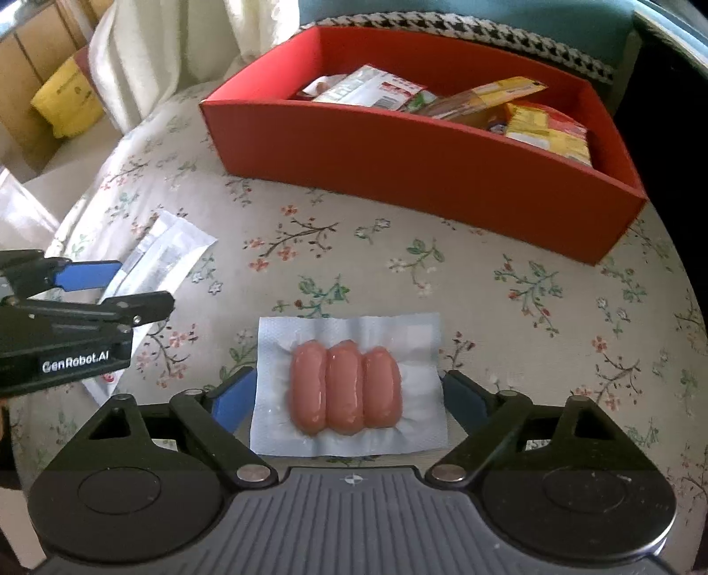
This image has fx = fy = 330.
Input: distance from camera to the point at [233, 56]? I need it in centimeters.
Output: Approximately 31 centimetres.
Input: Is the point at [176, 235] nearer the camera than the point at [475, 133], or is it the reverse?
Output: That's the point at [475, 133].
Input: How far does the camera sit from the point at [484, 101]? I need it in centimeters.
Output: Roughly 22 centimetres.
